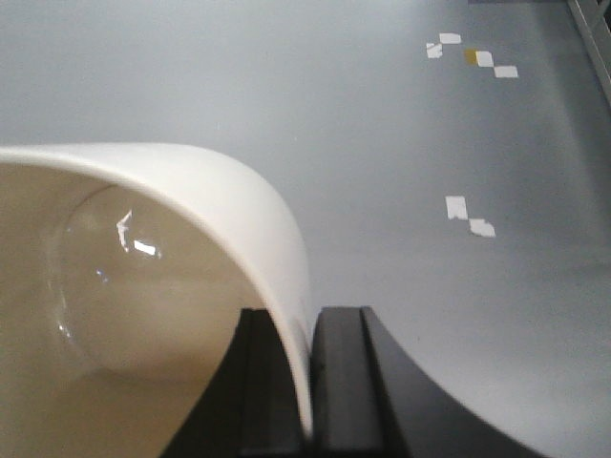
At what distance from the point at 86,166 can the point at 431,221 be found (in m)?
1.27

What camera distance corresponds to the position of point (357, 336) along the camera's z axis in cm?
10.0

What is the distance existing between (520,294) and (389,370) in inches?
49.70

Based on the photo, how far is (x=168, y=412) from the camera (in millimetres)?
166

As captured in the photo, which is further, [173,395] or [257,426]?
[173,395]

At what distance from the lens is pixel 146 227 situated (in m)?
0.17

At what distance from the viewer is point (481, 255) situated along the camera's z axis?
126.3cm

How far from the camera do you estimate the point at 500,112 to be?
1.33 metres

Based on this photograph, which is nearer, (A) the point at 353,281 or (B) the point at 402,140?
(A) the point at 353,281

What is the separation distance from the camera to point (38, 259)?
161 millimetres

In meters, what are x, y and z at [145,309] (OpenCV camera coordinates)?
(-0.059, 0.035, 0.174)

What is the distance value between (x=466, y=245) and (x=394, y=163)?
11.95 inches

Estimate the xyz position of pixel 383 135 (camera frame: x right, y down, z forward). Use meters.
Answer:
(0.229, -0.229, 1.400)

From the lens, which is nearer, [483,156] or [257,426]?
[257,426]

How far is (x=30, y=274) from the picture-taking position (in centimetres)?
16.0

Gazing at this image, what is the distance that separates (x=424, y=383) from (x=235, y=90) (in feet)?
4.61

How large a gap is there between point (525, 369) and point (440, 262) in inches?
12.98

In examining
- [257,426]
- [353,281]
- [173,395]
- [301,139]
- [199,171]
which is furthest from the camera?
[301,139]

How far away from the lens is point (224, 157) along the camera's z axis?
14.7cm

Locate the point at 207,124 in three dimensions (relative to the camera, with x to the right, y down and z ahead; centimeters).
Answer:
(-26.2, -23.8, 126.7)

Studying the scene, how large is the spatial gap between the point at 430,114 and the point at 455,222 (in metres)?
0.34

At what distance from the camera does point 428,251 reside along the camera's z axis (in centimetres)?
126.0

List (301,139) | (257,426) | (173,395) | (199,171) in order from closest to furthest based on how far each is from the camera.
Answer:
(257,426) < (199,171) < (173,395) < (301,139)
